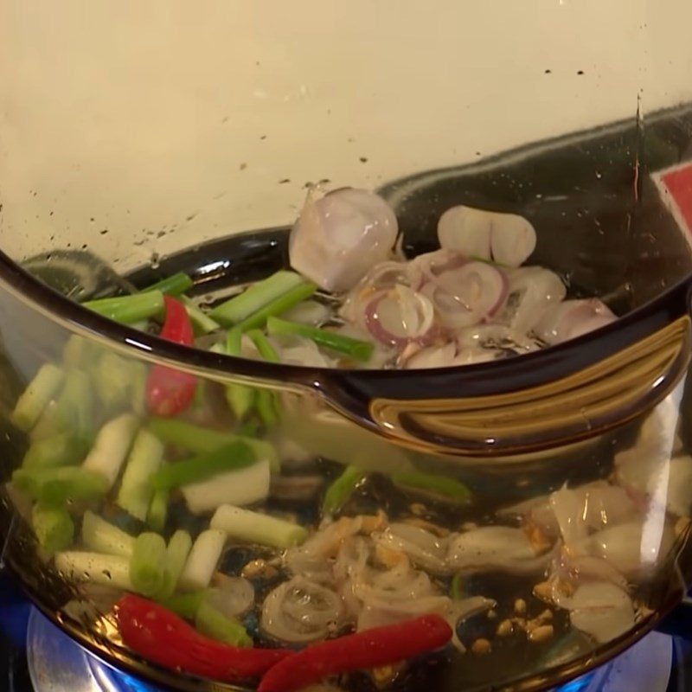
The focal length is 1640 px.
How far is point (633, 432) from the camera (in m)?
0.47
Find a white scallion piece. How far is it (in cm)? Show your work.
Position in the image: (257, 527)
Edges: (212, 517), (304, 538)
Span in pixels = √((304 - 212)² + (538 - 517)²) = 94 px
Actual span ≈ 2.8 cm
Distance = focal length × actual span / span in pixels = 1640 × 2.8 / 94 = 48.9 cm
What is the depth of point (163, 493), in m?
0.48
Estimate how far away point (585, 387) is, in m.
0.43
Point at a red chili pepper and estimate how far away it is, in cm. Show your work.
Position in the image: (188, 643)
Edges: (117, 616), (264, 671)
Span in pixels = √((264 - 117)² + (671 - 616)²) = 157 px
Actual span ≈ 4.6 cm
Distance = focal length × actual span / span in pixels = 1640 × 4.6 / 157 = 48.1 cm
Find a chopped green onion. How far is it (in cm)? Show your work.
Position in the image: (206, 438)
Edges: (149, 426), (275, 452)
Span in pixels = √((275 - 149)² + (452 - 426)²) = 129 px
Actual span ≈ 3.6 cm
Distance = focal length × actual span / span in pixels = 1640 × 3.6 / 129 = 45.8 cm
